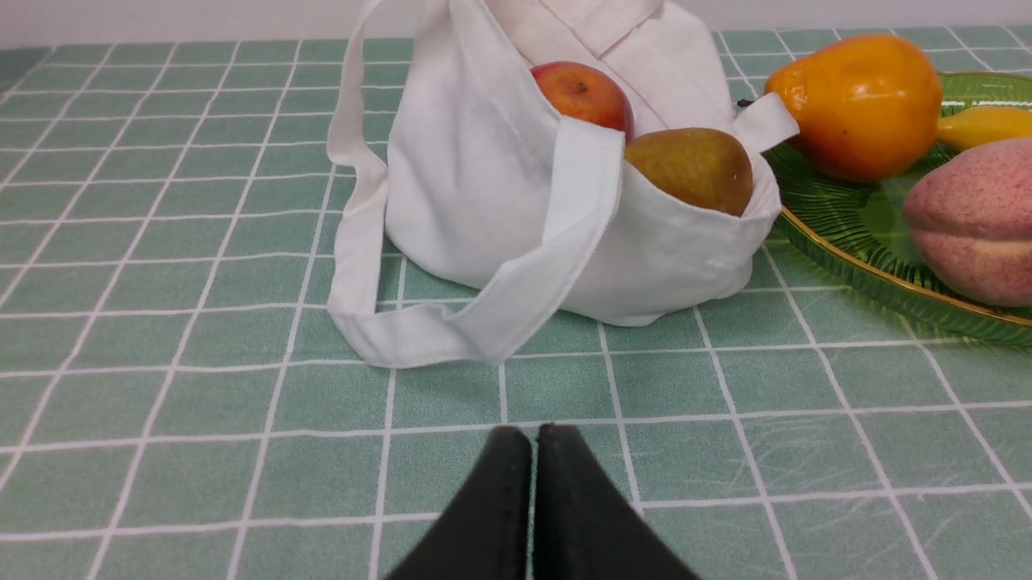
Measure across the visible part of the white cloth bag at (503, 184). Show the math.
True span ≈ 20.6 cm
Edge pixels: (356, 184), (776, 184)
Span in pixels = 776 - 356 = 420 px
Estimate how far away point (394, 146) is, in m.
0.372
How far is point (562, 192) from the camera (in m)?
0.245
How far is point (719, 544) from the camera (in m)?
0.258
